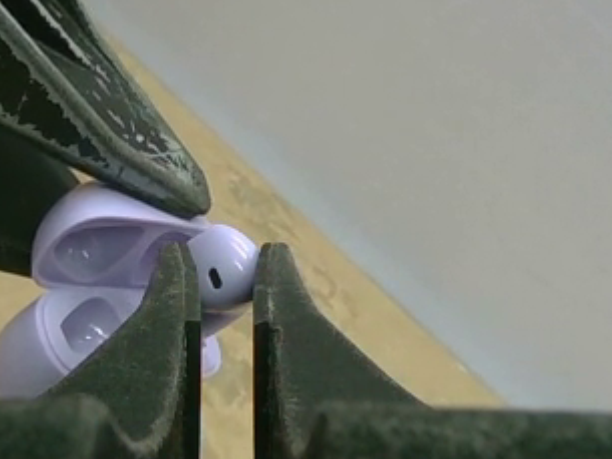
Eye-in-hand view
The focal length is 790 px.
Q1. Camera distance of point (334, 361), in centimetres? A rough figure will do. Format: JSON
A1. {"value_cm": 9}

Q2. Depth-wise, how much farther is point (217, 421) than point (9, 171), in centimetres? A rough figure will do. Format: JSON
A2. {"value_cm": 26}

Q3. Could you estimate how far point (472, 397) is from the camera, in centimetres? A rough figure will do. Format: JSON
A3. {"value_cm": 59}

